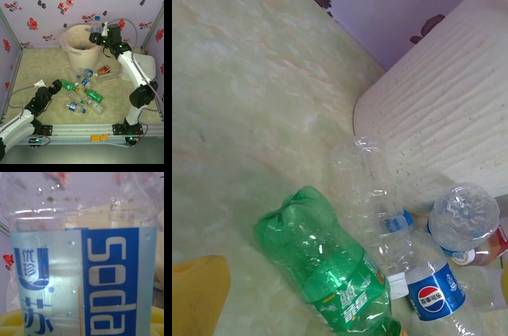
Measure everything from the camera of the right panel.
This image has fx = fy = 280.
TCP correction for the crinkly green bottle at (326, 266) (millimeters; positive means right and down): (-27, +81)
